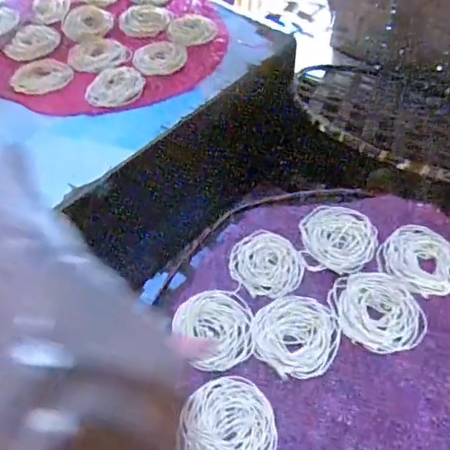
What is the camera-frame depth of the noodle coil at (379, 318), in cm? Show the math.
Edges: (336, 313), (424, 313)
True span across the view ≈ 8.2 cm
Span in pixels = 424 - 336 = 88 px
Focal length ≈ 470 px
Depth = focal length * true span / span in pixels = 470 * 8.2 / 88 = 43.8 cm
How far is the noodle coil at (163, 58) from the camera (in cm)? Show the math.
Edges: (132, 58), (187, 58)
True span across the view ≈ 7.3 cm
Span in pixels = 187 - 132 = 55 px
Depth = focal length * true span / span in pixels = 470 * 7.3 / 55 = 62.4 cm
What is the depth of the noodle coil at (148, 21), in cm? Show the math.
Edges: (118, 20), (170, 20)
True span across the view ≈ 7.5 cm
Span in pixels = 170 - 118 = 52 px
Depth = focal length * true span / span in pixels = 470 * 7.5 / 52 = 67.8 cm
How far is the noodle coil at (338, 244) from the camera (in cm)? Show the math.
Edges: (301, 238), (377, 238)
True span across the view ≈ 7.8 cm
Span in pixels = 377 - 301 = 76 px
Depth = focal length * true span / span in pixels = 470 * 7.8 / 76 = 48.2 cm
